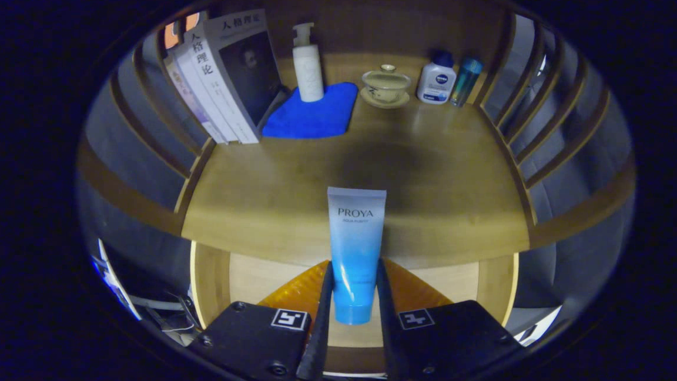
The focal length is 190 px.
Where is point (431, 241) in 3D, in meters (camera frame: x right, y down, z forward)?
(0.103, 0.067, 0.186)

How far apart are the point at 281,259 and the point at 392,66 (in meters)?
0.358

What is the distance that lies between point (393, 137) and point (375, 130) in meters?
0.030

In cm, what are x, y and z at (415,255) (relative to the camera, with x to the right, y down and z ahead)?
(8.1, 8.2, 18.2)

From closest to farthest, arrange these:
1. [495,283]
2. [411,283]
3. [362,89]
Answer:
[411,283] < [495,283] < [362,89]

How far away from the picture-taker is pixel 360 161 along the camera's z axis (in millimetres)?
246

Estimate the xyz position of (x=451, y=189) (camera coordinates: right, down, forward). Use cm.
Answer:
(14.4, -0.2, 21.3)

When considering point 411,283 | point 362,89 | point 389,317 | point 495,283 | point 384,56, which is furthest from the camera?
point 362,89

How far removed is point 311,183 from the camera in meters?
0.237

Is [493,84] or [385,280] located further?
[493,84]

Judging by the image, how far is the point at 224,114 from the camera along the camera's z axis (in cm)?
22.0

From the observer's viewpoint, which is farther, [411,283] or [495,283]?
[495,283]

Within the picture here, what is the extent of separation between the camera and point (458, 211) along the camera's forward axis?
7.78 inches

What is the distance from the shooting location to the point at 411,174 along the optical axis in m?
0.230

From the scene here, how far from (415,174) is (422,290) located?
0.178 metres

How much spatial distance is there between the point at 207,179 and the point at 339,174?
0.225 metres

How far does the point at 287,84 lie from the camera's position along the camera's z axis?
0.322 metres

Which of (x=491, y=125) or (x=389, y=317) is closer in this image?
(x=389, y=317)

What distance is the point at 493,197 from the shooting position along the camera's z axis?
0.198 m

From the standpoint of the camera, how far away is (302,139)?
27.6 centimetres

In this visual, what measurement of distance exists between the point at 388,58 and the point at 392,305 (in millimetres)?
374

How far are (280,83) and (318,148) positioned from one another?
0.670ft

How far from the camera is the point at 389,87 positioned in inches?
9.78
